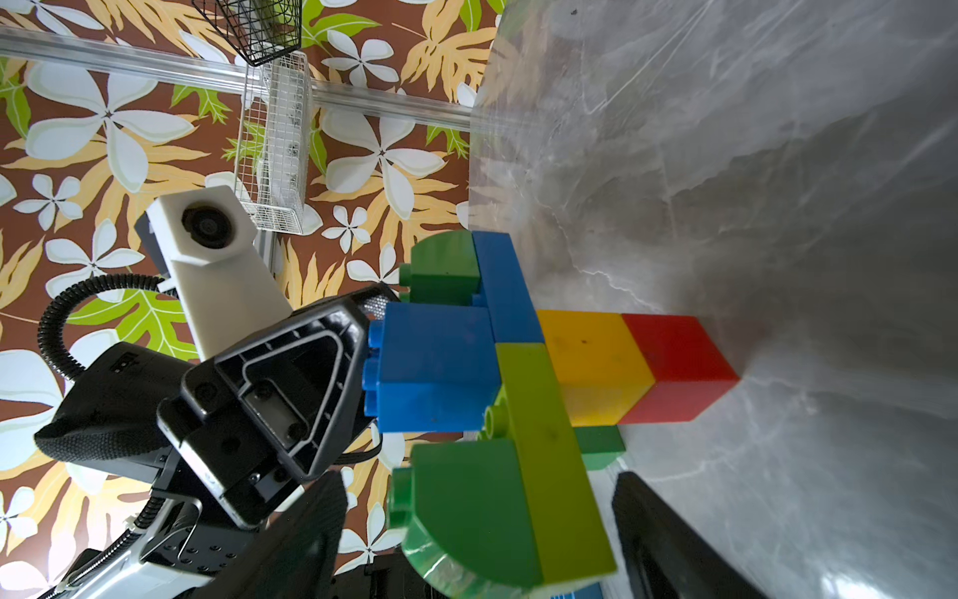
> Drawing a vertical divider line midway between the small green brick at x=440, y=275 and the lego at x=603, y=373, which side of it is the lego at x=603, y=373 on, right or left?
right
> With pixel rows counted downward from the top edge, which has the smaller row number, the lego at x=603, y=373 or the small green brick at x=440, y=275?
the small green brick
> If a tape measure were stretched from the lego at x=603, y=373 to the small green brick at x=440, y=275, which way would it unroll in the image, left or right?
left
